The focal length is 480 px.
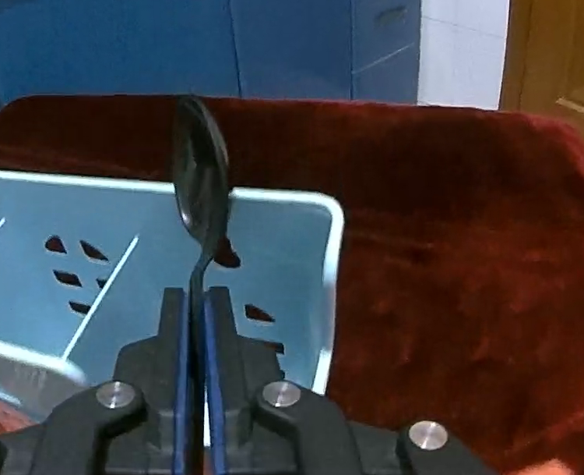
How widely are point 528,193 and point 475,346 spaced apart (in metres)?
0.129

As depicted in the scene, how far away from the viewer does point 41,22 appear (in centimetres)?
57.4

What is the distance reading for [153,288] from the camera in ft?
0.533

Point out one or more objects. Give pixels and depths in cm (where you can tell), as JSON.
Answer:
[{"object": "red cloth", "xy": [462, 248], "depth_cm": 26.5}, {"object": "spoon", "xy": [202, 168], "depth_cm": 12.9}, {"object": "light-blue utensil caddy", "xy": [104, 264]}]

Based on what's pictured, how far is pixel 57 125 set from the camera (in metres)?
0.400

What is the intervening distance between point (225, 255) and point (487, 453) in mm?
149

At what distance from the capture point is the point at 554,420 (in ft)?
0.609

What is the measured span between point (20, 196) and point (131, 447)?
0.392 ft

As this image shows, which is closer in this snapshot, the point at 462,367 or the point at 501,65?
the point at 462,367

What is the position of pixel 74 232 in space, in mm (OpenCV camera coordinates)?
(-77, -1, 158)

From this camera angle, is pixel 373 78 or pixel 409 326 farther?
pixel 373 78

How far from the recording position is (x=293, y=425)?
0.078 m

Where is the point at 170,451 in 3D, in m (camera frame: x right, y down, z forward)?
(-0.018, 0.035, 0.070)

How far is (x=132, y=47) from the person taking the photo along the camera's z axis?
71.1 centimetres

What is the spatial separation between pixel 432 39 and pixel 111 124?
1.285 metres

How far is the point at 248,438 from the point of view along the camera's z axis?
7.8 centimetres

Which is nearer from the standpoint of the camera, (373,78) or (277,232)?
(277,232)

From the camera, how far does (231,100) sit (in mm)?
416
